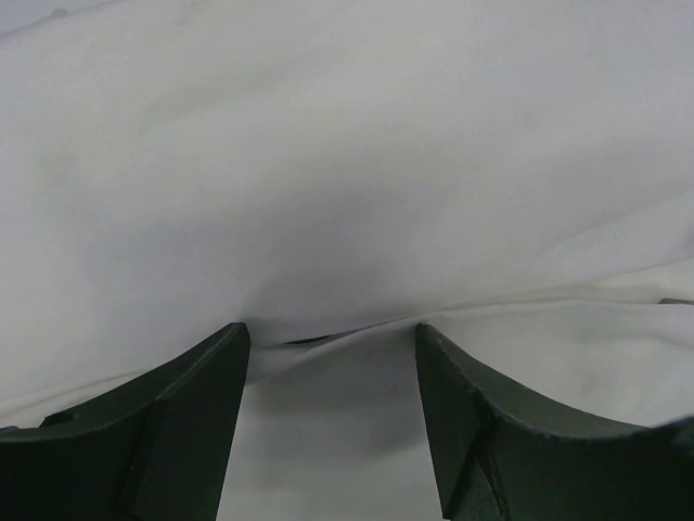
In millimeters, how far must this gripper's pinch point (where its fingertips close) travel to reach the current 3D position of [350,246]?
31

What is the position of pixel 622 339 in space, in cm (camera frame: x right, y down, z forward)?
(9.8, 2.7, 15.3)

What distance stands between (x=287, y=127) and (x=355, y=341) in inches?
3.11

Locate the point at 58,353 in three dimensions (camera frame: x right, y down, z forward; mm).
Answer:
(-114, 34, 161)

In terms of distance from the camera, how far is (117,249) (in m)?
0.153

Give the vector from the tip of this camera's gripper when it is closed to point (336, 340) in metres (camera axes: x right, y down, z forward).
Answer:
(0.002, 0.004, 0.007)

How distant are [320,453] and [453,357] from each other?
0.280 ft

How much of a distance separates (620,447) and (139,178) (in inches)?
6.09

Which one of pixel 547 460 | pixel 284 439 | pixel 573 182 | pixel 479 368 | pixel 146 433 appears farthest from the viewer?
pixel 284 439

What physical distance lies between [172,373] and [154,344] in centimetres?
7.0

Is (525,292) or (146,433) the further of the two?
(525,292)

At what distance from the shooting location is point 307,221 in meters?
0.149

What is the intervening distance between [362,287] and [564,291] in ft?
0.238

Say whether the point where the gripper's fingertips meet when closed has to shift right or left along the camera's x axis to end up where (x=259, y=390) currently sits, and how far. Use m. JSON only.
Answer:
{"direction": "left", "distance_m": 0.028}

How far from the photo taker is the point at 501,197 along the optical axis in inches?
5.74

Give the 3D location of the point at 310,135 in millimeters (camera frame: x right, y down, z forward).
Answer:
(-15, -44, 143)

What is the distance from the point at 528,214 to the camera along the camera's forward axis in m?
0.147

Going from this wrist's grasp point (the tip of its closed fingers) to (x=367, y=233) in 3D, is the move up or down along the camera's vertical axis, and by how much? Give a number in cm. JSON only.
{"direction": "up", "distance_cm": 3.5}

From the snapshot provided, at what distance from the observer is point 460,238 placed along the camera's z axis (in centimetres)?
14.9

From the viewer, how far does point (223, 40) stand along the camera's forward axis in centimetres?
13.9

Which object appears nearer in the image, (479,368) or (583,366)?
(479,368)

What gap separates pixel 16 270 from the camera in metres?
0.155

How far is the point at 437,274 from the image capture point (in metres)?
0.151

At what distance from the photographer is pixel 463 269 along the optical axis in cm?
15.1

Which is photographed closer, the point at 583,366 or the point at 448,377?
the point at 448,377

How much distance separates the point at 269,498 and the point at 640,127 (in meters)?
0.193

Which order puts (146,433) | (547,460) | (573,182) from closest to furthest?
(547,460) → (146,433) → (573,182)
